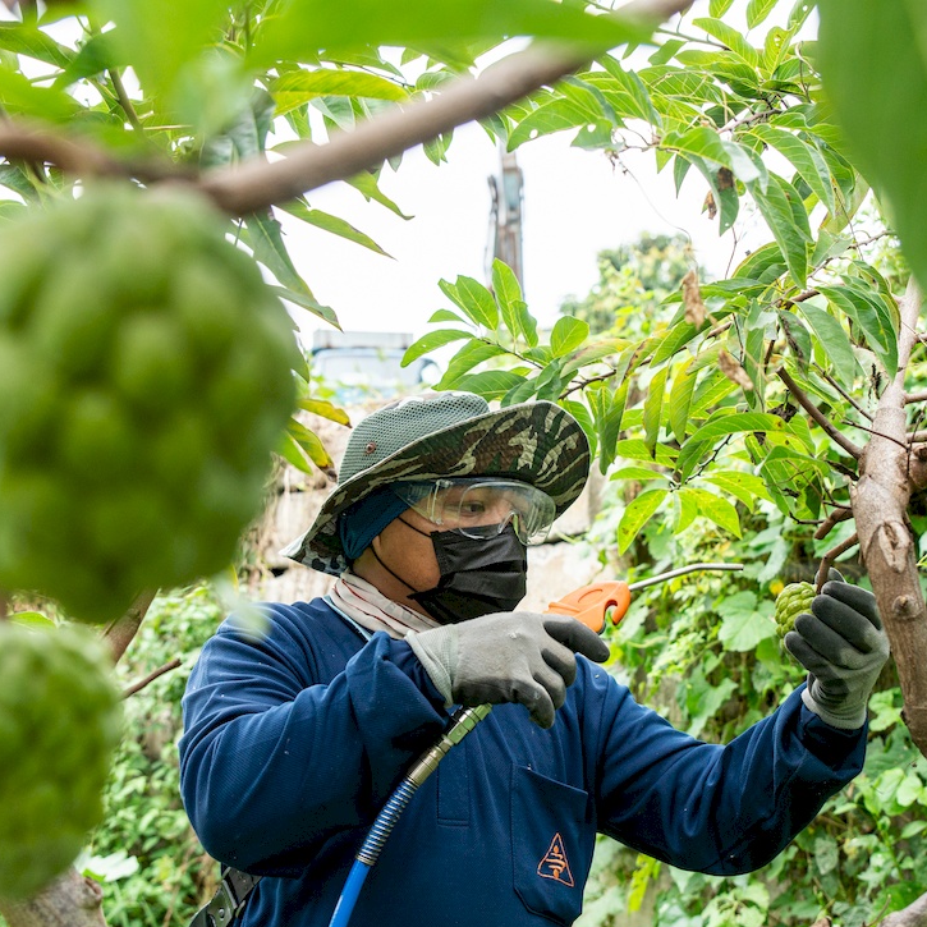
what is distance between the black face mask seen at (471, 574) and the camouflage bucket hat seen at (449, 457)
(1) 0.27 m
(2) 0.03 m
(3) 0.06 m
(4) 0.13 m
(4) 0.13 m
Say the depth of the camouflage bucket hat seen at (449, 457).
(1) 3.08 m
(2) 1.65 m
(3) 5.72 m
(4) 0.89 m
(2) 1.65 m
